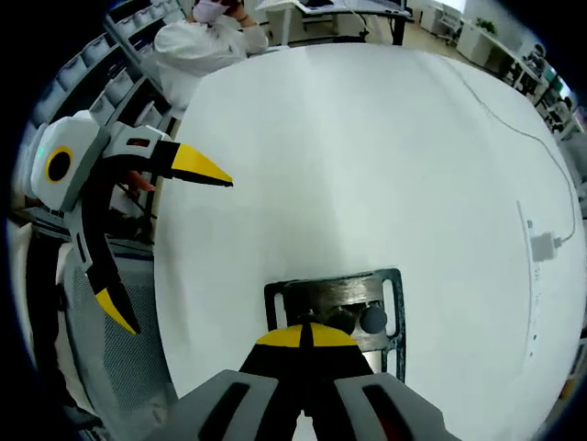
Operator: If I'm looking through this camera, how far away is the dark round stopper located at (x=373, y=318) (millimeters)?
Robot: I'd estimate 115 millimeters.
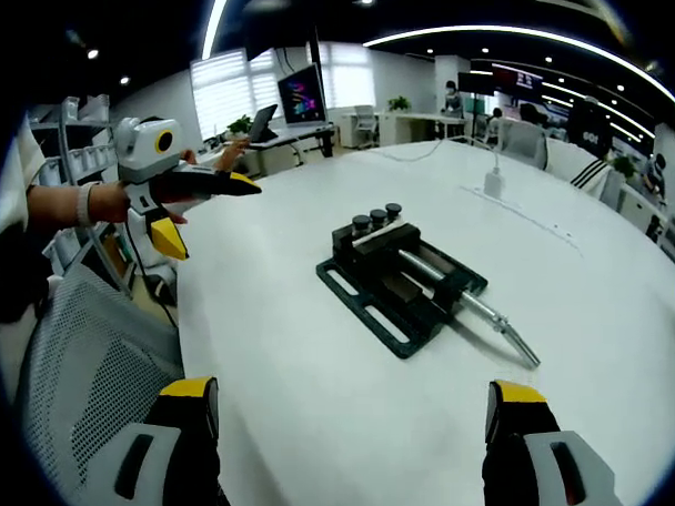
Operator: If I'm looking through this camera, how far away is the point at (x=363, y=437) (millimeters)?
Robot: I'd estimate 124 millimeters.
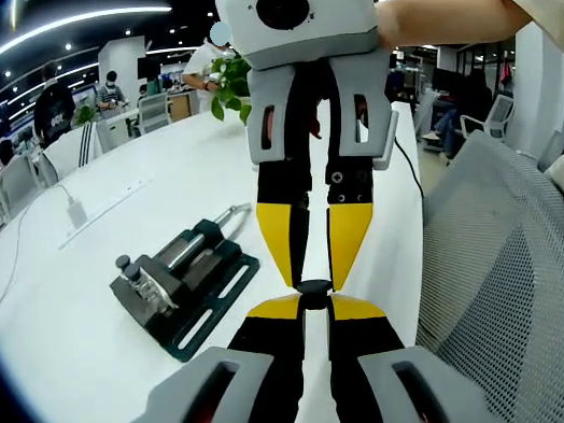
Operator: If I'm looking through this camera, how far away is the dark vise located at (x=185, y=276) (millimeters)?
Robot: I'd estimate 219 millimeters.
